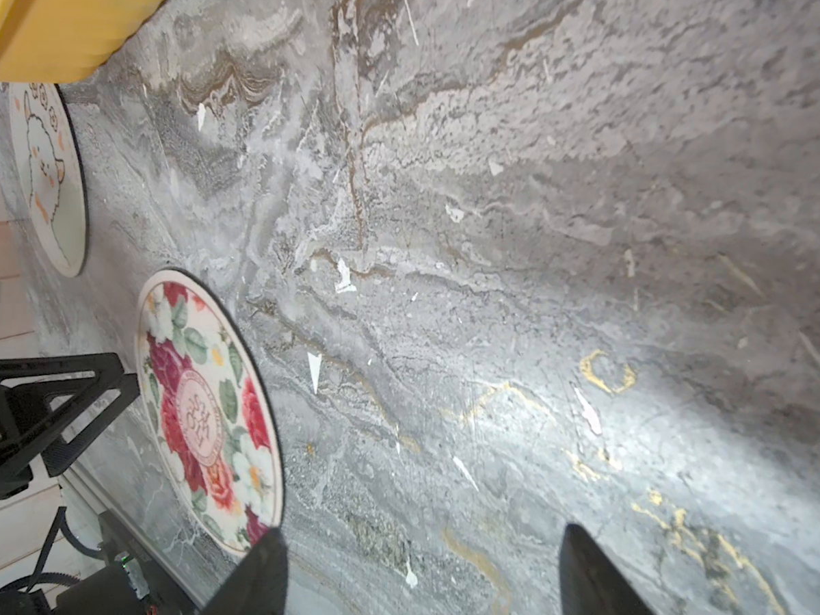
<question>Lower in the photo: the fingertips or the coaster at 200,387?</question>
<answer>the fingertips</answer>
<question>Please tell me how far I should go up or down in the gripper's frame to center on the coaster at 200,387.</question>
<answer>down: 95 millimetres</answer>
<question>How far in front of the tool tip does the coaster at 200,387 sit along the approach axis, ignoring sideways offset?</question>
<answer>~176 millimetres</answer>
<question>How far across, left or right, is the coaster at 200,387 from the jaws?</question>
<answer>left: 150 millimetres</answer>
